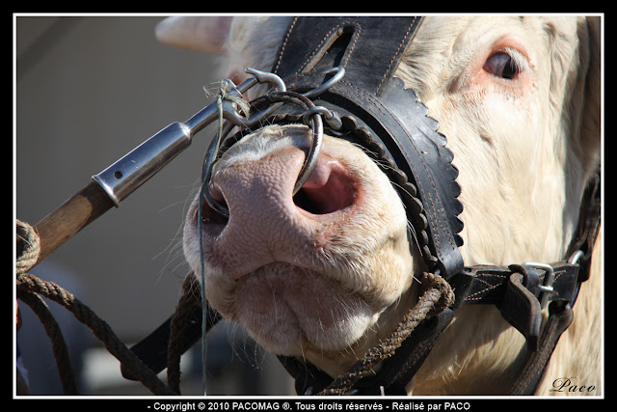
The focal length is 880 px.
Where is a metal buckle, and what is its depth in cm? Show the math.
Position in the image: (546, 282)
Edges: (541, 263), (548, 302)
Apparent span = √((548 - 541)² + (302 - 263)²) = 40 px
True span ≈ 3.7 cm
Distance = focal length · true span / apparent span = 880 · 3.7 / 40 = 81.4 cm
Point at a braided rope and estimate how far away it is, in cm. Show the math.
Position in the image: (79, 312)
Edges: (17, 221), (154, 393)
Apparent span = √((154 - 17)² + (393 - 221)²) = 220 px
True span ≈ 19.2 cm
Distance = focal length · true span / apparent span = 880 · 19.2 / 220 = 76.8 cm
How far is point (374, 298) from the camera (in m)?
0.72
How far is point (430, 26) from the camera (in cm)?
83.3
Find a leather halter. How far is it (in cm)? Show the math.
Position in the image: (418, 195)
Edges: (307, 17), (526, 392)
Apparent span = √((526 - 307)² + (392 - 17)²) = 434 px
True span ≈ 39.2 cm
Distance = focal length · true span / apparent span = 880 · 39.2 / 434 = 79.5 cm
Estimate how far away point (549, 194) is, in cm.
88.1
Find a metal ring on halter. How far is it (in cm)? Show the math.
Position in the image: (269, 101)
Edges: (201, 186), (322, 110)
Apparent span = √((322 - 201)² + (186 - 110)²) = 143 px
True span ≈ 11.9 cm
Distance = focal length · true span / apparent span = 880 · 11.9 / 143 = 73.2 cm
